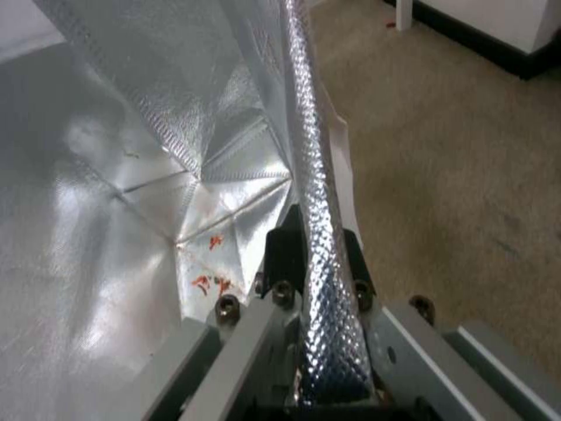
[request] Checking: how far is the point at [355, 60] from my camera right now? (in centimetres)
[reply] 100.3 centimeters
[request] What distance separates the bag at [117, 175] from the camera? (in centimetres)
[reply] 27.2 centimeters
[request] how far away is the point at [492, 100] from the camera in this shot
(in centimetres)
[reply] 74.3 centimeters
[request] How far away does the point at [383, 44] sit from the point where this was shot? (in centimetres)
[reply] 101.6 centimeters
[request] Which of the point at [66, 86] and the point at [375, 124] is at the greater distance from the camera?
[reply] the point at [375, 124]
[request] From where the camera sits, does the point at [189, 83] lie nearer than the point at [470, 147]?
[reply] yes
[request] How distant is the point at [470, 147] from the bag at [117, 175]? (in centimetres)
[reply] 74.6 centimeters
